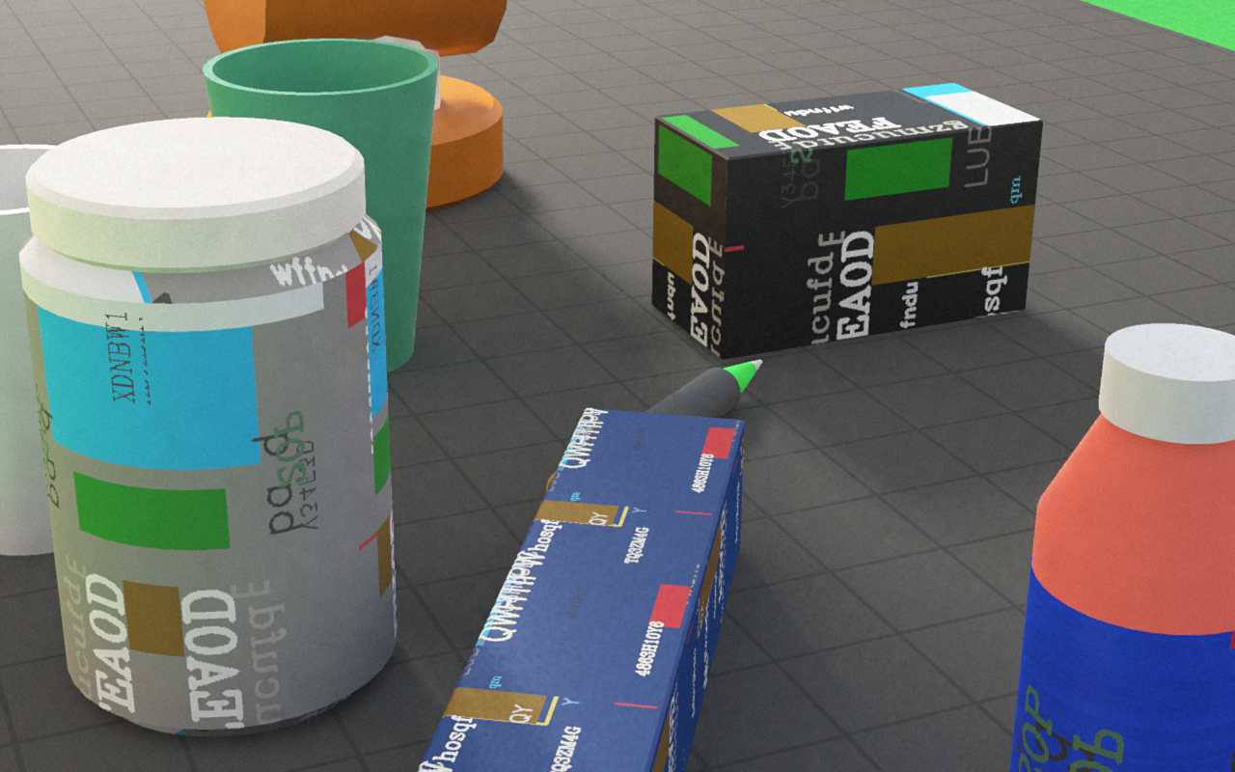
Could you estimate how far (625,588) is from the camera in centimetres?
45.9

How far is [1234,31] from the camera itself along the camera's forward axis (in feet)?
14.450

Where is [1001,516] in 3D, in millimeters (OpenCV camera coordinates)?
(114, 39, 585)

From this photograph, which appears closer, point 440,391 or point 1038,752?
point 1038,752

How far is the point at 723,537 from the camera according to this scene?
51.1cm

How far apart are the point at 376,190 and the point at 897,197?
188mm

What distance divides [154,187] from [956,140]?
35.3 cm

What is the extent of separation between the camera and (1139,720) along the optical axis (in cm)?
38.8

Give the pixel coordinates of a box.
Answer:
(841, 216)

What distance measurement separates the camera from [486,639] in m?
0.437

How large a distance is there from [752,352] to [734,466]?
0.176 metres

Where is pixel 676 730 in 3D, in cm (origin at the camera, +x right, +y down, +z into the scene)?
(1.3, 7.7, 43.6)

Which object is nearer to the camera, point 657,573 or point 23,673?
point 657,573

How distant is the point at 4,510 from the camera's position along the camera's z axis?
0.550 meters

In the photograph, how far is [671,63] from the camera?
1100 millimetres

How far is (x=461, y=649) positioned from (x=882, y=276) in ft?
0.869

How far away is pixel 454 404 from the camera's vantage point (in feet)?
2.160

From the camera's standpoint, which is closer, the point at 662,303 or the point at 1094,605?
the point at 1094,605
